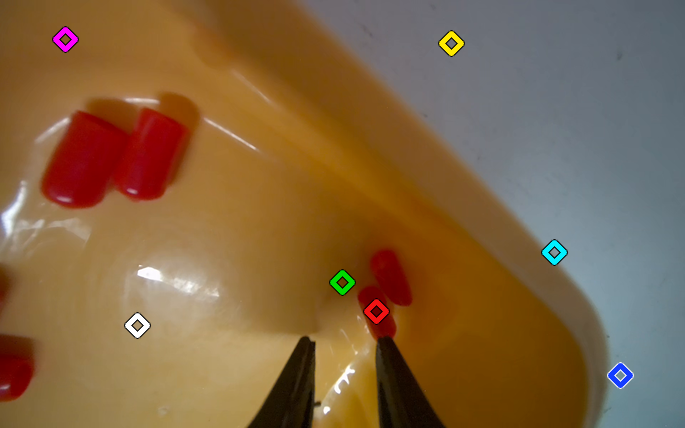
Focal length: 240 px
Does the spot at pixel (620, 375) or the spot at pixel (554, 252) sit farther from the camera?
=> spot at pixel (620, 375)
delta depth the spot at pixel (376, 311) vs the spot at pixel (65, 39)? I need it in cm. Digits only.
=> 4.1
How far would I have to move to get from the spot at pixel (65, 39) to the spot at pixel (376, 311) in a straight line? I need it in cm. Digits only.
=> 12.3
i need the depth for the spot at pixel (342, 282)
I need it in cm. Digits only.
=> 9.8
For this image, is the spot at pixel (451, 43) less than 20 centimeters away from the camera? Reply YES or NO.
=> YES.
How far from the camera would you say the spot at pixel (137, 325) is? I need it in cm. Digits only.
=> 8.4
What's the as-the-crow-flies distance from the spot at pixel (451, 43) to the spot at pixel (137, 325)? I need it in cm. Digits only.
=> 14.4
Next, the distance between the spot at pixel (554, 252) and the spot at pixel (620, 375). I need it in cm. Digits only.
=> 16.6
